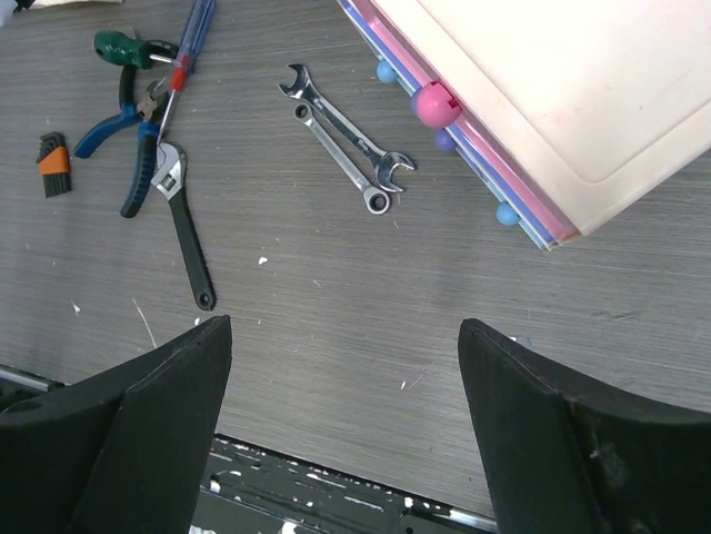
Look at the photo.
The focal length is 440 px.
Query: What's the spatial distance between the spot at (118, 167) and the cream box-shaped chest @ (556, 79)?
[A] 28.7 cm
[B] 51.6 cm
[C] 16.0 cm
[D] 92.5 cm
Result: B
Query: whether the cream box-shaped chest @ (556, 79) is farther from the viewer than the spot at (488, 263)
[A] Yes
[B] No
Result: B
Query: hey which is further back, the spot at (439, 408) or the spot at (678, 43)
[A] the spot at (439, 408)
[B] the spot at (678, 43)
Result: A
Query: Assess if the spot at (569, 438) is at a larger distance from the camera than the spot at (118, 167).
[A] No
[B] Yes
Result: A
